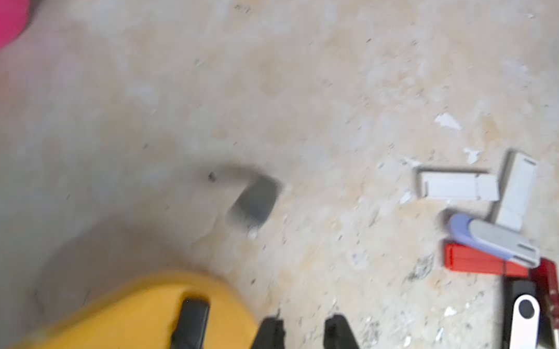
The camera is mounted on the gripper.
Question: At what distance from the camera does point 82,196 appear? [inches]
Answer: about 10.1 inches

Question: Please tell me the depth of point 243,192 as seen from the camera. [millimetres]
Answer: about 251 millimetres

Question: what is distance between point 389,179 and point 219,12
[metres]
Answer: about 0.177 metres

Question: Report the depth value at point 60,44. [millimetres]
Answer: about 268 millimetres

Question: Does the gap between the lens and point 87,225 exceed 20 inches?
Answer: no

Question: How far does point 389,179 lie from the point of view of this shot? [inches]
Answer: about 9.8 inches

